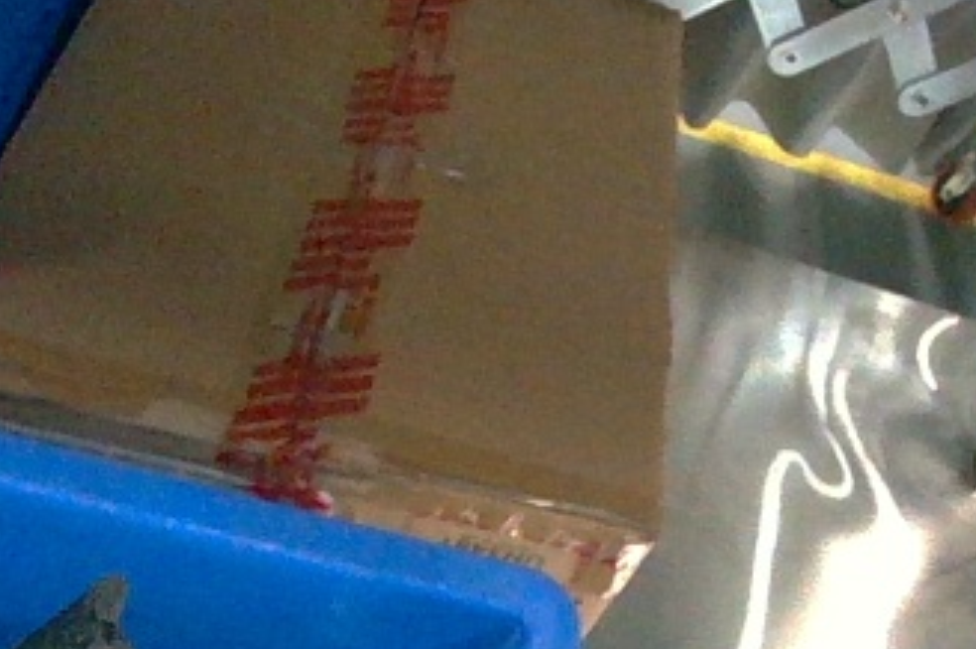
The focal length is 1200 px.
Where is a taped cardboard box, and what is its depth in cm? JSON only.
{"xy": [322, 230], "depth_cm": 65.2}
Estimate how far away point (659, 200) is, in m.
0.731
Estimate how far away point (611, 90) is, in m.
0.794
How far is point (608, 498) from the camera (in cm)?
59.7
